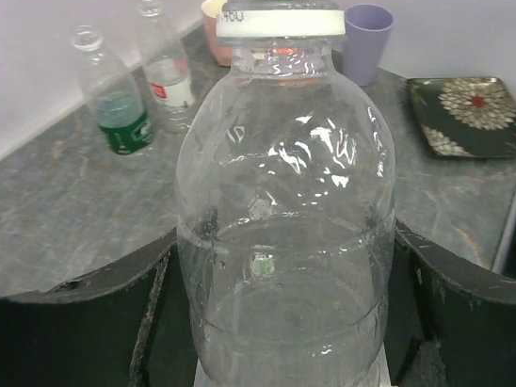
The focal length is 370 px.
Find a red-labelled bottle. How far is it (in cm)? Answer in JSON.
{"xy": [169, 79], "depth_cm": 53.0}
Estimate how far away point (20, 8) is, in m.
0.536
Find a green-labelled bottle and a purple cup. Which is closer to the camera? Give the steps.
Green-labelled bottle: at (118, 117), depth ≈ 47.5 cm
Purple cup: at (367, 42), depth ≈ 62.3 cm
Comparison: 47.5 < 62.3
Closer to the camera: green-labelled bottle
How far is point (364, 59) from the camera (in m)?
0.658
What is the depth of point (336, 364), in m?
0.090
